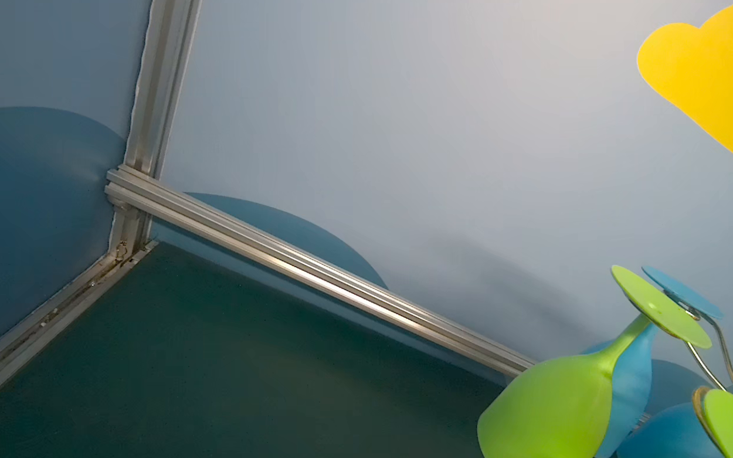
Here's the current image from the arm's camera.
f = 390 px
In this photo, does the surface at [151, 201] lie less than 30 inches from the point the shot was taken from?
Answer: yep
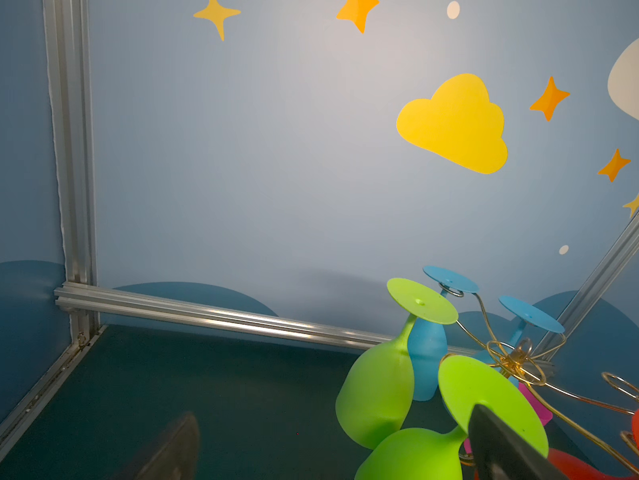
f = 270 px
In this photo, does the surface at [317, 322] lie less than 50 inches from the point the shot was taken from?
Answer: yep
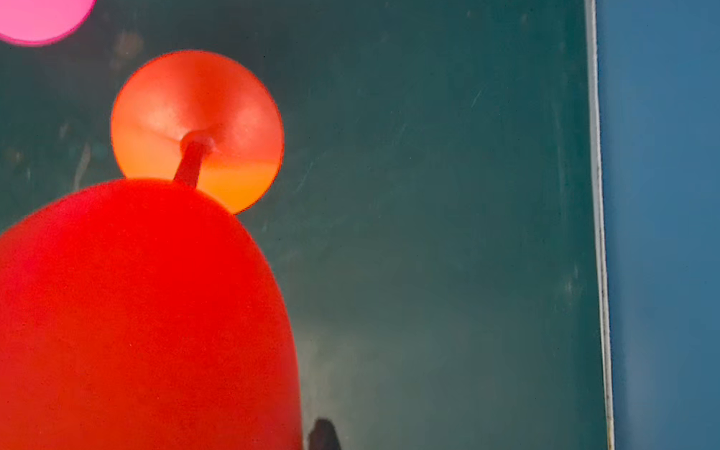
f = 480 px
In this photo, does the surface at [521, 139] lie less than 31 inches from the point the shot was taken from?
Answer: yep
